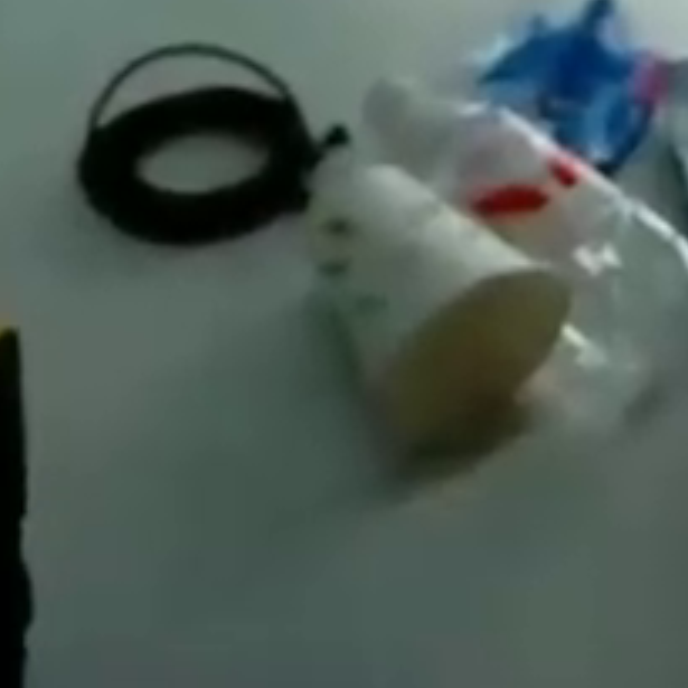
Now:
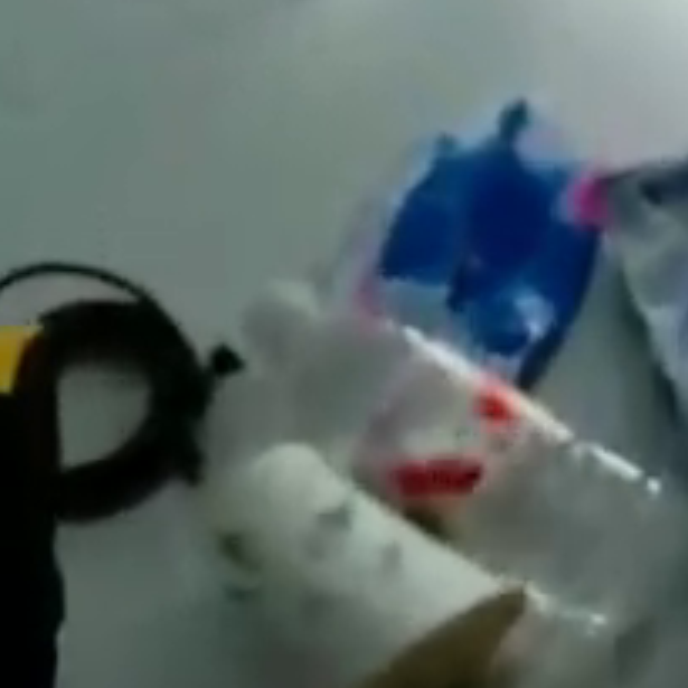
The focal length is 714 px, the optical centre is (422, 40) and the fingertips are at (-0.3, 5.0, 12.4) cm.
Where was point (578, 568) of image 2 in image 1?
[610, 312]
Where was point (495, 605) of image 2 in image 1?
[548, 281]
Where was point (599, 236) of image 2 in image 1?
[655, 106]
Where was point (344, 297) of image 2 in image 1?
[447, 93]
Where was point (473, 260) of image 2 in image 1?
[553, 99]
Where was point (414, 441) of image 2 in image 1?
[494, 174]
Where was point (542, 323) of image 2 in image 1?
[603, 151]
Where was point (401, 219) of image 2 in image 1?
[495, 65]
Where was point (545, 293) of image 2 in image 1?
[608, 131]
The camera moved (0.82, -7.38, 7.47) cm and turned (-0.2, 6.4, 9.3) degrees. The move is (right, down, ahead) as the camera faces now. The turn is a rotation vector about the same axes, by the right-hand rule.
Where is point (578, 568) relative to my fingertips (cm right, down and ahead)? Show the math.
In image 1: (610, 312)
Lens distortion: too large to triangulate
Depth by eye ≈ 16.8 cm
Right of the camera ≈ 4.7 cm
Down from the camera ≈ 16.0 cm
From the fingertips = (right, down, depth) − fingertips = (4.7, 16.0, 16.8) − (-0.3, 5.0, 12.4) = (5.0, 11.0, 4.4) cm
Between the fingers? no
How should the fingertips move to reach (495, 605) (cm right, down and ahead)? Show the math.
In image 1: (548, 281)
Lens distortion: too large to triangulate
Depth by eye ≈ 14.0 cm
Right of the camera ≈ 1.9 cm
Down from the camera ≈ 14.5 cm
From the fingertips = (right, down, depth) − fingertips = (1.9, 14.5, 14.0) − (-0.3, 5.0, 12.4) = (2.2, 9.5, 1.6) cm
Between the fingers? no
